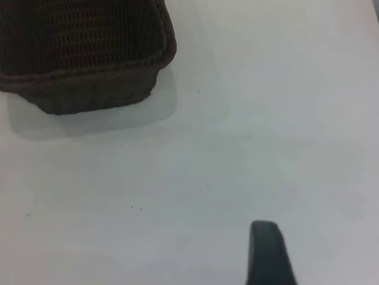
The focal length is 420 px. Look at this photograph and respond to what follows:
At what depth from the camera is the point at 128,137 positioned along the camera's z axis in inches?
19.56

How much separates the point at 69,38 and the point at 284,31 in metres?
0.303

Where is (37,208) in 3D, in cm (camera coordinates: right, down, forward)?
(-16.1, 6.9, 44.1)

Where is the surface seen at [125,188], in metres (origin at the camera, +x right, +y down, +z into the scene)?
(-0.071, 0.051, 0.461)

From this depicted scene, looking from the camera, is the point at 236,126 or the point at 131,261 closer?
the point at 131,261

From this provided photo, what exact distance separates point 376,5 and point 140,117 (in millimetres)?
465

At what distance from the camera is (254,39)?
601 mm

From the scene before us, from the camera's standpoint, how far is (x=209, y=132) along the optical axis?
0.510m

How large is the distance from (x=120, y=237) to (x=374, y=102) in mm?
371

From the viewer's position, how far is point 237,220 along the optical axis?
1.484 feet

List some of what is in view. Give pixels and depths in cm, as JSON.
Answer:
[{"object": "basket", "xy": [73, 44], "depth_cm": 54.0}]

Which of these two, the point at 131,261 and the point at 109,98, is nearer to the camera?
the point at 131,261

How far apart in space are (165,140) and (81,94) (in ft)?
0.369

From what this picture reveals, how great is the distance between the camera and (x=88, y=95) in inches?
17.73

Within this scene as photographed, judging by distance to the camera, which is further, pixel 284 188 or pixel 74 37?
pixel 74 37

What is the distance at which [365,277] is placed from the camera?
0.431 m

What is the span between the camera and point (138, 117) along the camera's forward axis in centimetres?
51.4

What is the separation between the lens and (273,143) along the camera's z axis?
0.509 metres
